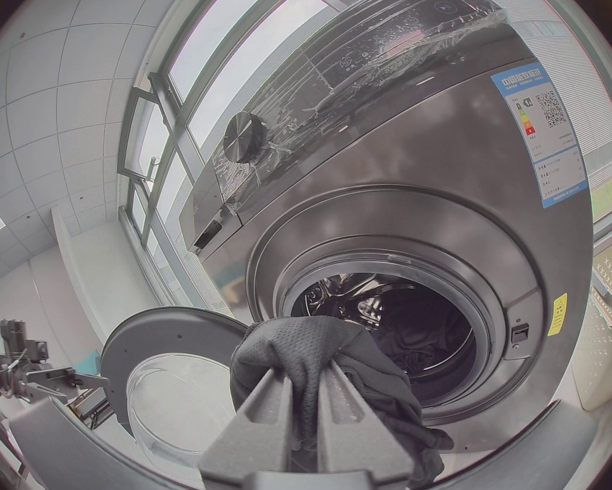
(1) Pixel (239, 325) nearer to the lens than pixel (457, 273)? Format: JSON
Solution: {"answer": false}
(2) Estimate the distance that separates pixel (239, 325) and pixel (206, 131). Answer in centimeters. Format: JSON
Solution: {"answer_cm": 158.1}
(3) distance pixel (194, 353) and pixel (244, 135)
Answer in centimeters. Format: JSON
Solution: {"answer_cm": 35.6}
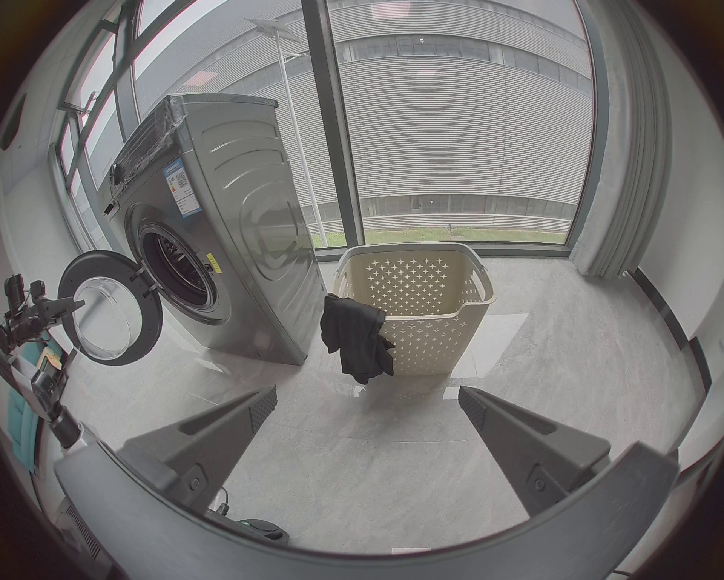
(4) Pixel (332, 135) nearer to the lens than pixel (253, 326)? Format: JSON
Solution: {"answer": false}
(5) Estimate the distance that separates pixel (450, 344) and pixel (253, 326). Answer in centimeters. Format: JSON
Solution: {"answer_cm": 55.0}
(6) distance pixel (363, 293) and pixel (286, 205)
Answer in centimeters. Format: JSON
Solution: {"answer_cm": 38.7}
